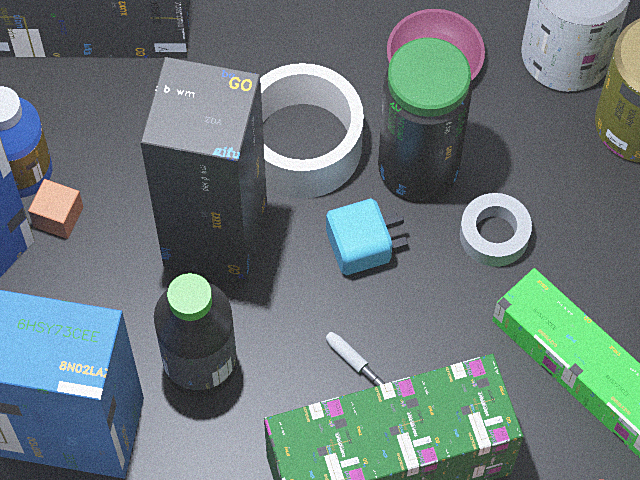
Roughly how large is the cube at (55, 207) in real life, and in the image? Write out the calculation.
Actual size ≈ 3.9 cm
Endpoints: (47, 231), (63, 186)
Apparent size = √((63 − 47)² + (231 − 186)²) = 48 px
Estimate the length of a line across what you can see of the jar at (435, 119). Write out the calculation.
Actual size ≈ 6.3 cm
Endpoints: (382, 114), (466, 123)
Apparent size = √((466 − 382)² + (123 − 114)²) = 84 px
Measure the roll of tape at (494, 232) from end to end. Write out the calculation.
Actual size ≈ 5.8 cm
Endpoints: (488, 265), (502, 194)
Apparent size = √((502 − 488)² + (265 − 194)²) = 72 px
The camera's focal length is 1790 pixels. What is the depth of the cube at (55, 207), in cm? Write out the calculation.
Depth = focal length × actual size ÷ apparent size = 1790 × 3.9 ÷ 48 = 145.4 cm
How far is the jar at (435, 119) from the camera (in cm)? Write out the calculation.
Depth = focal length × actual size ÷ apparent size = 1790 × 6.3 ÷ 84 = 134.2 cm
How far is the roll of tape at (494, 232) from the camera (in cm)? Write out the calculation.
Depth = focal length × actual size ÷ apparent size = 1790 × 5.8 ÷ 72 = 144.2 cm
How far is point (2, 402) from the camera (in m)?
1.20
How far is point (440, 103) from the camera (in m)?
1.27
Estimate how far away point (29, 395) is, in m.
1.18
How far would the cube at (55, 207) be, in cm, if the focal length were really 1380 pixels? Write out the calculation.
Depth = focal length × actual size ÷ apparent size = 1380 × 3.9 ÷ 48 = 112.1 cm
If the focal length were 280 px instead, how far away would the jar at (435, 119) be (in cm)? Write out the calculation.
Depth = focal length × actual size ÷ apparent size = 280 × 6.3 ÷ 84 = 21.0 cm
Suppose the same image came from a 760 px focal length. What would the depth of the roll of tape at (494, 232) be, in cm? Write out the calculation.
Depth = focal length × actual size ÷ apparent size = 760 × 5.8 ÷ 72 = 61.2 cm
